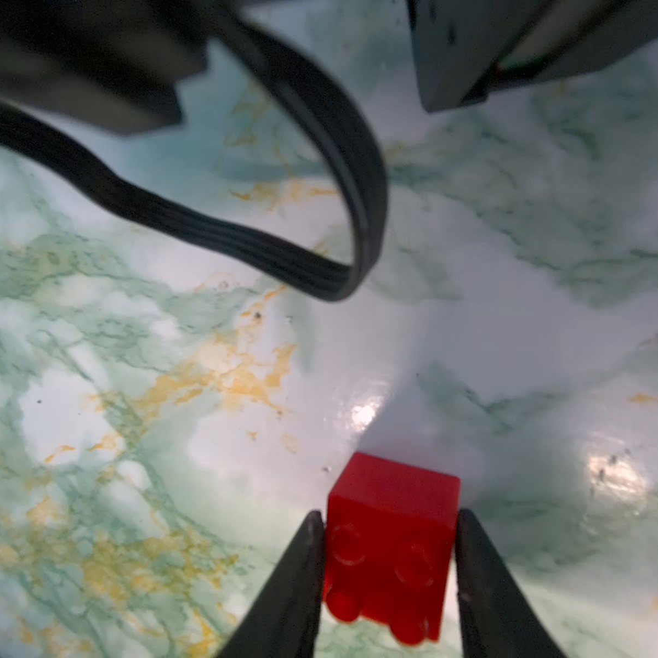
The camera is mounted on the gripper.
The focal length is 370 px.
1. Grasp planning: width of the short red lego brick? I need it in m. Roughly is fine.
0.03 metres
